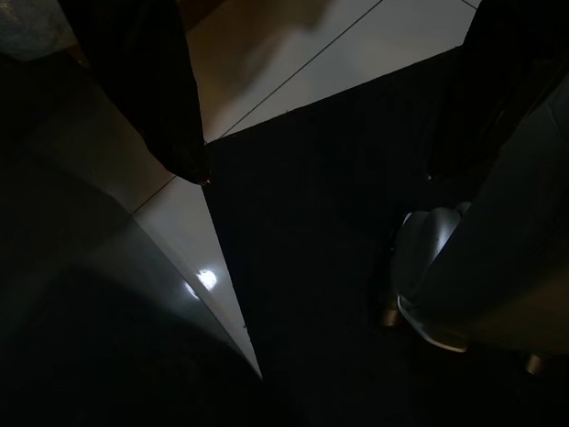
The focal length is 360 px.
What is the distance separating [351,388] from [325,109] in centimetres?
46.2

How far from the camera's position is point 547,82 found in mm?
68

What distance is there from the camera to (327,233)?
23.88 inches

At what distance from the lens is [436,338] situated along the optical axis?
28.6cm

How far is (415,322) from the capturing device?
0.288m

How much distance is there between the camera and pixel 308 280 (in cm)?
59.3

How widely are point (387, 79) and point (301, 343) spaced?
18.70 inches

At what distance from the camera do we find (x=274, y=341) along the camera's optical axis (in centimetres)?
57.4

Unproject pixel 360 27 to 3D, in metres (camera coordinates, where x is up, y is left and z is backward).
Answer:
(0.347, -0.142, -0.687)

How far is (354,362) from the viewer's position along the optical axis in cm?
54.8

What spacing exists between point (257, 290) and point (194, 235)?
0.481 ft

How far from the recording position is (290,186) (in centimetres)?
63.6

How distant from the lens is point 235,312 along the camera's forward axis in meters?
0.591

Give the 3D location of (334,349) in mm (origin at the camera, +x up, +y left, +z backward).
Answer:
(-210, -78, -557)

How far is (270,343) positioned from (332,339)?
9.7 cm

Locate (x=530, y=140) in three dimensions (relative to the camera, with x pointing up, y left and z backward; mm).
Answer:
(25, -85, -125)

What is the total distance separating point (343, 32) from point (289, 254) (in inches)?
16.79

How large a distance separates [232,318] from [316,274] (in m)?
0.153
